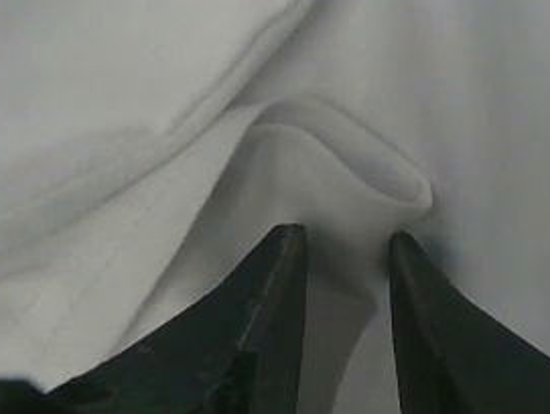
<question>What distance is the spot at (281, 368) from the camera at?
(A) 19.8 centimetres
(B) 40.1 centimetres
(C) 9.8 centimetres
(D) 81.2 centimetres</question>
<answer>C</answer>
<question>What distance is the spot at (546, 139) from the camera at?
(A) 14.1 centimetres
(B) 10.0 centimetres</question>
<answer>A</answer>
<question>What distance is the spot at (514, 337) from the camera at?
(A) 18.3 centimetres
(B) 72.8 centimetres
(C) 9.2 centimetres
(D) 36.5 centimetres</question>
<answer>C</answer>
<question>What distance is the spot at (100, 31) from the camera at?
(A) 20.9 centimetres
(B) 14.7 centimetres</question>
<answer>B</answer>
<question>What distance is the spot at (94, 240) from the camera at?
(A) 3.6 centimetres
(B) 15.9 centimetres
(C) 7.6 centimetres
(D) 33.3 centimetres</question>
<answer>B</answer>
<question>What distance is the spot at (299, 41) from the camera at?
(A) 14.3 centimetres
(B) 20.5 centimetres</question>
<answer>A</answer>
